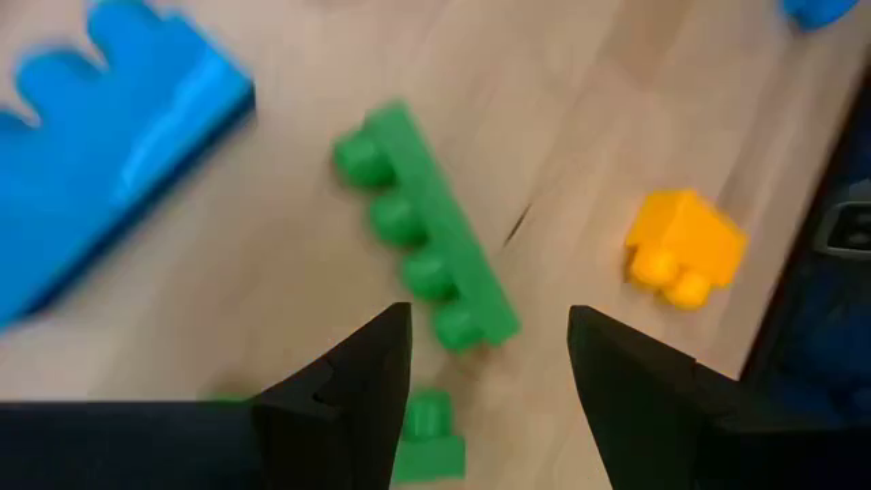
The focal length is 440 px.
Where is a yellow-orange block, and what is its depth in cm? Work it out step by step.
Pixel: (685, 240)
Edge pixels: (636, 219), (732, 277)
Apparent span = √((732 − 636)² + (277 − 219)²) = 112 px
Actual span ≈ 6.9 cm
Distance = focal length × actual span / apparent span = 440 × 6.9 / 112 = 27.1 cm
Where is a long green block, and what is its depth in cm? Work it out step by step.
Pixel: (383, 155)
Edge pixels: (364, 123), (482, 339)
Apparent span = √((482 − 364)² + (339 − 123)²) = 246 px
Actual span ≈ 11.6 cm
Distance = focal length × actual span / apparent span = 440 × 11.6 / 246 = 20.7 cm
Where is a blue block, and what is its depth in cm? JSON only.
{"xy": [134, 113], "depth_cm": 16.3}
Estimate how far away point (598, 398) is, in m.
0.089
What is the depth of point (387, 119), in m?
0.199
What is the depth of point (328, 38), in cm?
21.4
